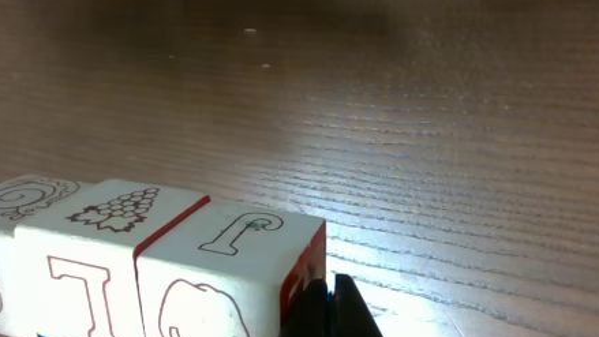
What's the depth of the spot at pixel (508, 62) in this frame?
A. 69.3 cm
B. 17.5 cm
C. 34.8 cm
B
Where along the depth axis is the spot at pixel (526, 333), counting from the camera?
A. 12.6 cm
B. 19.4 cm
B
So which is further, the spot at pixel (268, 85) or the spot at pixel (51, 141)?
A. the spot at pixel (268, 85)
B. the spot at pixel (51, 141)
B
